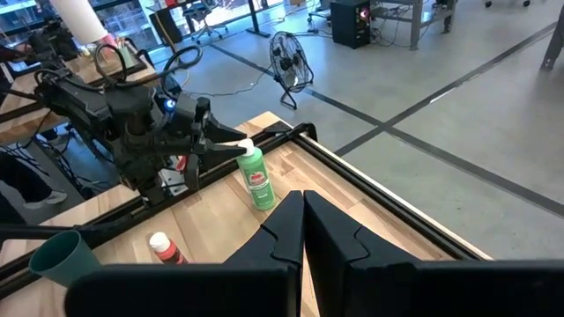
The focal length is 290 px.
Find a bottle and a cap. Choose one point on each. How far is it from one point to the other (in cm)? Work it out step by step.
Bottle: pixel (251, 159), depth ≈ 52.9 cm
Cap: pixel (159, 241), depth ≈ 47.1 cm
Gap across the image ≈ 19.9 cm
Depth gap = 52.9 − 47.1 = 5.8 cm
Total distance = √(gap across the image² + depth gap²) = √(19.9² + 5.8²) = 20.7 cm
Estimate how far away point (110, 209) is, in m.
0.70
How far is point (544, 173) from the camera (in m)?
1.56
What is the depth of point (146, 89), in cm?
44.8
